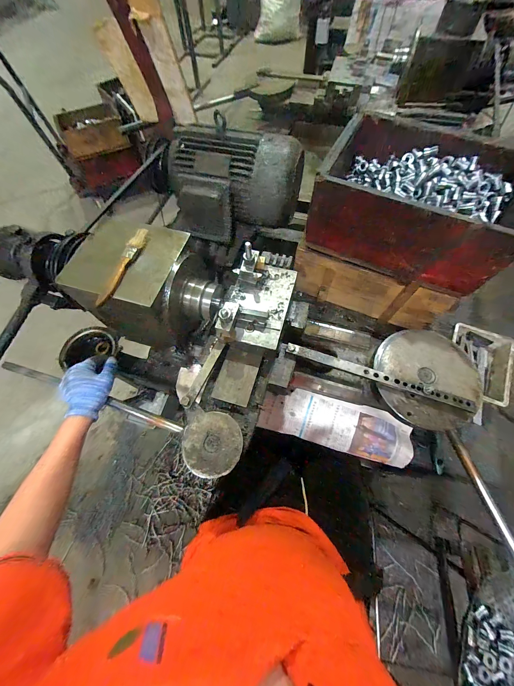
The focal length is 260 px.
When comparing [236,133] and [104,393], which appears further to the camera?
[236,133]

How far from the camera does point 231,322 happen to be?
0.428 meters

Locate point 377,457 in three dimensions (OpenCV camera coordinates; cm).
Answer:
(25.7, 24.4, 54.7)

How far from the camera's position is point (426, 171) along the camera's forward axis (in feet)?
1.583

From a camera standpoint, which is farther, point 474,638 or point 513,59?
point 513,59

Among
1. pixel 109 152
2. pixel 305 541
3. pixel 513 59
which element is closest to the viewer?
pixel 305 541

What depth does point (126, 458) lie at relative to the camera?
1.231 meters

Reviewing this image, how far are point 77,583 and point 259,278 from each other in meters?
1.387

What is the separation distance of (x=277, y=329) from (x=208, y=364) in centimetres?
13.9

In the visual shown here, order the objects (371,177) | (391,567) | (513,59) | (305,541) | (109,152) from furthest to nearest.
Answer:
(109,152)
(391,567)
(513,59)
(371,177)
(305,541)

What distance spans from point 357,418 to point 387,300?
0.933 feet

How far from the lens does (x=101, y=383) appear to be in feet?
1.481

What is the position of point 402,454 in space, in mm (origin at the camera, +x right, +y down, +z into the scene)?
(302, 232, 531)

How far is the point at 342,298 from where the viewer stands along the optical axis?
2.212 ft

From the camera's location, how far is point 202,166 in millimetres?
585

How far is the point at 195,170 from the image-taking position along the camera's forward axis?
590mm

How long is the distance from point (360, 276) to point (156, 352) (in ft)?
1.792

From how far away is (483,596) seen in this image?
50.4 cm

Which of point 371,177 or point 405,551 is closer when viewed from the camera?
point 371,177

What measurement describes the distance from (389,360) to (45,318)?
82.1 centimetres

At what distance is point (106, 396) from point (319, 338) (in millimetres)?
427

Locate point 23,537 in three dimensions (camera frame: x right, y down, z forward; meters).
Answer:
(-0.315, 0.263, 0.346)

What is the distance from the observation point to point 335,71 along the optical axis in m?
0.874
